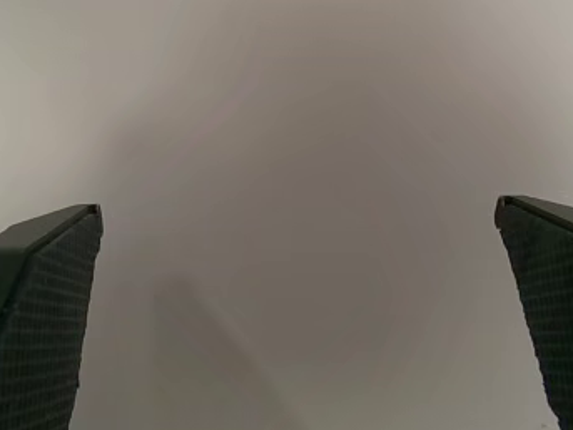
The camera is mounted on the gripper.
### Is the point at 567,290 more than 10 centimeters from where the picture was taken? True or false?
False

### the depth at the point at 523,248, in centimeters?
10.0 centimeters

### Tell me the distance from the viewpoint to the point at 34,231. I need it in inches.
3.3 inches

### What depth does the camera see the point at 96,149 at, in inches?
4.7 inches

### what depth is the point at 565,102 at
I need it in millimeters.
132 millimeters

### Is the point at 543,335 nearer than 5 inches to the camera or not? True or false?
True

